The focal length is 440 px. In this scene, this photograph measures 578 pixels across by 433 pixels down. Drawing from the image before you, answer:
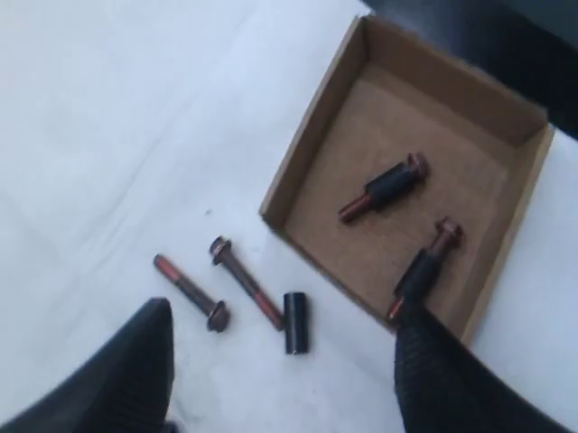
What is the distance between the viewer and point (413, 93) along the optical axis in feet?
1.073

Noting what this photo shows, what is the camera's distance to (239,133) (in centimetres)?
35.4

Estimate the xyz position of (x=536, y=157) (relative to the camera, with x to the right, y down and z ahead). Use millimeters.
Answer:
(141, -24, 261)

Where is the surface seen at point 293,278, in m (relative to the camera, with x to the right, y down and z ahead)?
(0.000, 0.057, 0.319)

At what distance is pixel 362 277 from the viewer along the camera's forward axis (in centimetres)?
30.9

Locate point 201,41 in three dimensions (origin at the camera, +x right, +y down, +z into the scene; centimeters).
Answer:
(-7.8, -13.2, 37.9)

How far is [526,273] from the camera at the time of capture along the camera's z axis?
29.3cm

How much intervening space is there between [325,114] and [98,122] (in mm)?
199

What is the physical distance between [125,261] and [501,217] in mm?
272

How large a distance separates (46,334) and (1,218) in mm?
105

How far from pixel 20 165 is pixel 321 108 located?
0.864ft

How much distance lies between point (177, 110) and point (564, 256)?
30.4 centimetres

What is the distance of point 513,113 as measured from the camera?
0.277 meters

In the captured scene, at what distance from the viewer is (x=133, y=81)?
38.3 cm

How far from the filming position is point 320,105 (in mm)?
301

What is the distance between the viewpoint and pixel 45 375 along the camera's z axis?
337 mm

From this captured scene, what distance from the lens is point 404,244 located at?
0.308 metres

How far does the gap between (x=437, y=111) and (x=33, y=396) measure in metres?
0.364
